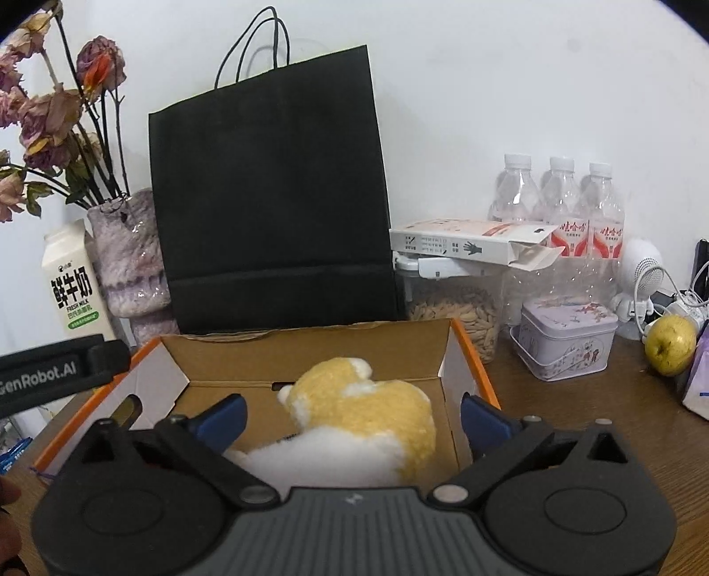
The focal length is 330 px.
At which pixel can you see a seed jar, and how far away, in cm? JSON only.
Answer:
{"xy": [452, 310], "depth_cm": 32.2}

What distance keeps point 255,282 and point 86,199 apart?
0.932 ft

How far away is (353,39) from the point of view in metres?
0.29

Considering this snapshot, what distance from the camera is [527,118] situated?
31.1 centimetres

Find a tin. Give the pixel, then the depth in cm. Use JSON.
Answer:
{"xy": [563, 337], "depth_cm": 27.9}

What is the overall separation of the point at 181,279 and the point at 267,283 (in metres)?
0.11

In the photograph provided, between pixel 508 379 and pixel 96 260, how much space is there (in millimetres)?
510

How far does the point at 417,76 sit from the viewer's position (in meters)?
0.31

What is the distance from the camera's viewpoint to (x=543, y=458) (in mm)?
74

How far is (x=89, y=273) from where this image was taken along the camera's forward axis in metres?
0.31

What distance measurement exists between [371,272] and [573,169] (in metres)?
0.29

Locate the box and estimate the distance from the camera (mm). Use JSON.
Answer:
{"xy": [470, 355], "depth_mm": 242}

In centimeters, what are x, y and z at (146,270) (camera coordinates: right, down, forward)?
(-24.7, -5.8, 33.0)

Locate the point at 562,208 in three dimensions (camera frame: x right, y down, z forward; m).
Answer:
(0.254, -0.137, 0.329)

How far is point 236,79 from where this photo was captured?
29.6 cm

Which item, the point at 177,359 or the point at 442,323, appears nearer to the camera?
the point at 442,323

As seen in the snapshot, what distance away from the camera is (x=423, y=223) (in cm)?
34.6

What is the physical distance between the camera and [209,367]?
0.35 metres

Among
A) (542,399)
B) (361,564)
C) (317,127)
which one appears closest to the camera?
(361,564)

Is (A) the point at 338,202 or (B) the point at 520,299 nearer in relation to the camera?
(A) the point at 338,202

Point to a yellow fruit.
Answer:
(669, 339)
